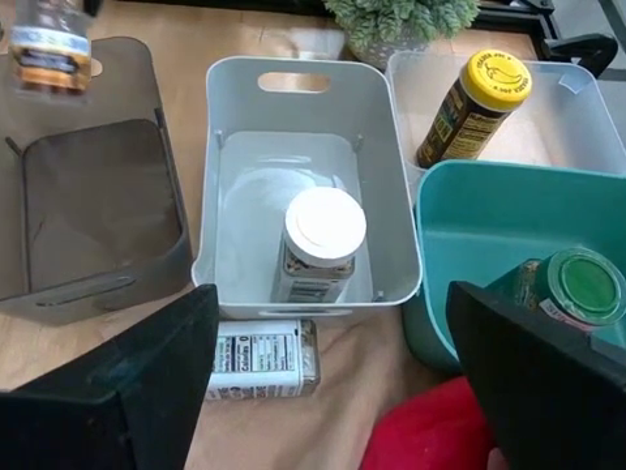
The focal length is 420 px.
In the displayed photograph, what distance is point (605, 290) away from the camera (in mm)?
238

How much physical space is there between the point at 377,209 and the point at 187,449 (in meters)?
0.27

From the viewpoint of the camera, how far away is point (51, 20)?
223 mm

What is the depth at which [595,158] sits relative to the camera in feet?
1.24

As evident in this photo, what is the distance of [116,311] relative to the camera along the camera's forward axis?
1.001 feet

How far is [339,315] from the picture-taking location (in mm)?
279

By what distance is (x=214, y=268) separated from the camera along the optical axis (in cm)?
32.6

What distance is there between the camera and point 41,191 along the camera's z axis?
0.34 m

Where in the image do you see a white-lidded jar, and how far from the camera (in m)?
[321, 242], 0.229 m

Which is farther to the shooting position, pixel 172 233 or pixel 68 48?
pixel 172 233

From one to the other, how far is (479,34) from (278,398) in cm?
45.6

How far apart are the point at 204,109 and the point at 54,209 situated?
0.530 ft

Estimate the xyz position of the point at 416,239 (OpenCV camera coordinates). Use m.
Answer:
(0.066, 0.003, 0.275)

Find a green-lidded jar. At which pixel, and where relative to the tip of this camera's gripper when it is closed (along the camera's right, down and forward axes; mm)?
[584, 283], offset (144, 8, 129)

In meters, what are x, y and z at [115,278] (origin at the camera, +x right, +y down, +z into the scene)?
(-0.121, 0.027, 0.252)

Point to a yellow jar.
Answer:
(471, 106)

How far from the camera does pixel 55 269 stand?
0.31 meters

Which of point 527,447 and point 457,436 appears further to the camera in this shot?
point 457,436

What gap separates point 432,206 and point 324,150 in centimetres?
11.4

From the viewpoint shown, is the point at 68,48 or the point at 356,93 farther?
the point at 356,93
